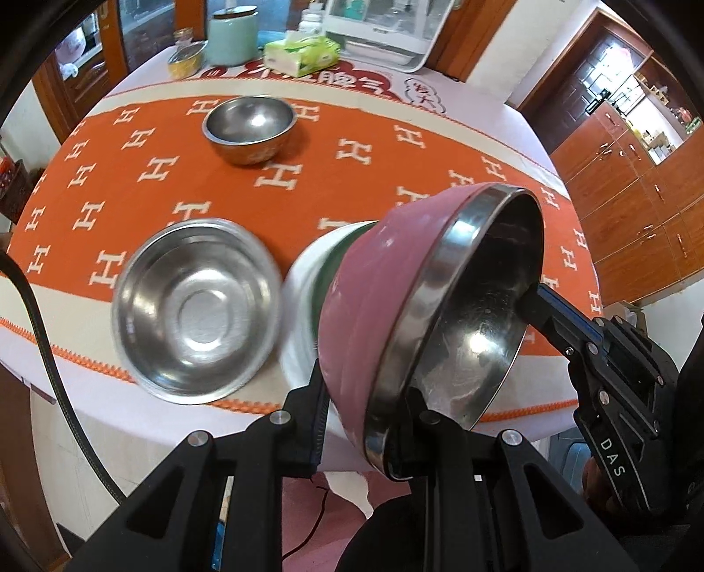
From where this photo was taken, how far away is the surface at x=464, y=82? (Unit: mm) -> I'd estimate 576 millimetres.
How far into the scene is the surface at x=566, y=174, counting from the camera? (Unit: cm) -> About 150.3 centimetres from the camera.
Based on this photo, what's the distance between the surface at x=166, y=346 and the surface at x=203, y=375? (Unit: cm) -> Roughly 4.9 centimetres in a straight line.
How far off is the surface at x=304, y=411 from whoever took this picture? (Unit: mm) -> Estimated at 83 millimetres.
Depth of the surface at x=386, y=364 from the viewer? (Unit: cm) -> I'd estimate 6.5 centimetres.
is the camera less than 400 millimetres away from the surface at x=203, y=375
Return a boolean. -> true
